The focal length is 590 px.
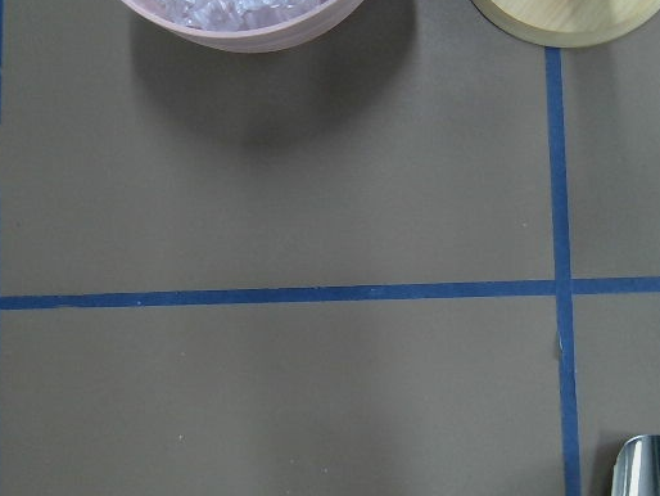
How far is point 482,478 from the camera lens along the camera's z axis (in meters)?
0.38

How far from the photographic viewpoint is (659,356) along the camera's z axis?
0.37 m

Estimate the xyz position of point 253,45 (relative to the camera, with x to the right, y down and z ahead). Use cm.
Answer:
(-4.4, -11.7, 34.8)

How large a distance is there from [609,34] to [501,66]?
0.07 m

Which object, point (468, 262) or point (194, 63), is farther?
point (194, 63)

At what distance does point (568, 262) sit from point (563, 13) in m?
0.16

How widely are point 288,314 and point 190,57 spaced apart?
0.643 ft

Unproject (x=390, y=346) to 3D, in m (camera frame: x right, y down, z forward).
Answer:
(0.041, 0.066, 0.393)

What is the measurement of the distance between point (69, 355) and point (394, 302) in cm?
23.3

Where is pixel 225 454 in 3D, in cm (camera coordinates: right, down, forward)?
(-7.1, 14.1, 40.1)

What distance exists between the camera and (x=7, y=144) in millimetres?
441

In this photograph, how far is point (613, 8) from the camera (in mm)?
383

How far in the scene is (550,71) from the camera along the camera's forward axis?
396 mm

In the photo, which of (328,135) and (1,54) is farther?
(1,54)

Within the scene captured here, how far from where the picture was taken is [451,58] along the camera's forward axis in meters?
0.41

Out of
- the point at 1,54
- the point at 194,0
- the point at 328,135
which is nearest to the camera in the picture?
the point at 194,0

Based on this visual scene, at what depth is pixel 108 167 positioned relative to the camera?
429 mm

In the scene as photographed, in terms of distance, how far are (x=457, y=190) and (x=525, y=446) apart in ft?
0.56

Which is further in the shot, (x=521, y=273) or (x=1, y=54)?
(x=1, y=54)

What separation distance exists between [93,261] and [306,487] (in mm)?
217

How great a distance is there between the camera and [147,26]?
0.43 metres

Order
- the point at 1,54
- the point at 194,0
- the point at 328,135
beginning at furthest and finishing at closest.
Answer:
the point at 1,54, the point at 328,135, the point at 194,0

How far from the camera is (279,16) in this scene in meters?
0.37
